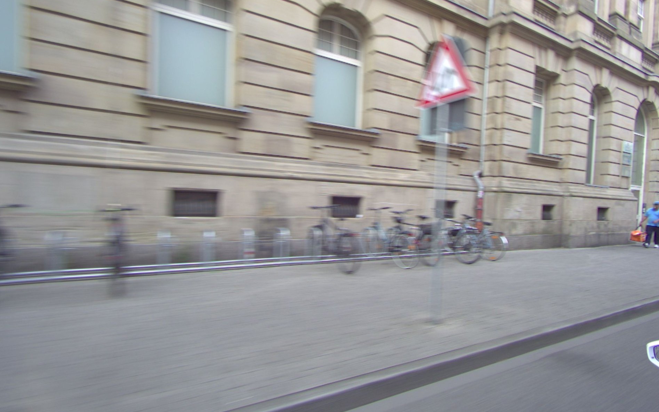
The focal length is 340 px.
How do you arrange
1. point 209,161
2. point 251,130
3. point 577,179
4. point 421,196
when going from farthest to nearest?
point 577,179
point 421,196
point 251,130
point 209,161

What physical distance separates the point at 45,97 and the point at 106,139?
975 mm

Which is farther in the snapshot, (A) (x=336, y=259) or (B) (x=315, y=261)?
(B) (x=315, y=261)

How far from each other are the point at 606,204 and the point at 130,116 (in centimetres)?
1560

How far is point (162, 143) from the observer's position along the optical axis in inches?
251

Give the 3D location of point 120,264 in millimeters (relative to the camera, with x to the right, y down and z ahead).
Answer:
(-3073, 823, 5039)

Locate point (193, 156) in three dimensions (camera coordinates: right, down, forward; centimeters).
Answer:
(-259, -89, 653)

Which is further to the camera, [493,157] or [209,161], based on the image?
[493,157]

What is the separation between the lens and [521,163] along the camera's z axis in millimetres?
10966

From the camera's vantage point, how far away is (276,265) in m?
6.52

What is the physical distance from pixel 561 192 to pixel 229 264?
1120 centimetres

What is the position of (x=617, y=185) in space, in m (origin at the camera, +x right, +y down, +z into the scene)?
(11.81, -0.81, 14.03)

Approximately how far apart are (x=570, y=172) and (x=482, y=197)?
4.35 m

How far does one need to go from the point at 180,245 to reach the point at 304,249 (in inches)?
97.0

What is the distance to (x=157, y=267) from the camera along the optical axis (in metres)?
5.92

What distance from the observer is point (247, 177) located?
271 inches

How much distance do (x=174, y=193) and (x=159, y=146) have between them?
34.7 inches

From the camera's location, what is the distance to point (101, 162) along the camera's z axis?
5.63 m

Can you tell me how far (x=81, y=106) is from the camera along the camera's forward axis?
5712 mm

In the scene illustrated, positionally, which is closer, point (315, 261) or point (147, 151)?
point (147, 151)

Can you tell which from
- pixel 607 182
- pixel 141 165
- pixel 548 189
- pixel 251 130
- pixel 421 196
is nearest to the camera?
pixel 141 165

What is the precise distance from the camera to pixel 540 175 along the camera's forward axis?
11.5 m

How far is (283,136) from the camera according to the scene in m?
7.51
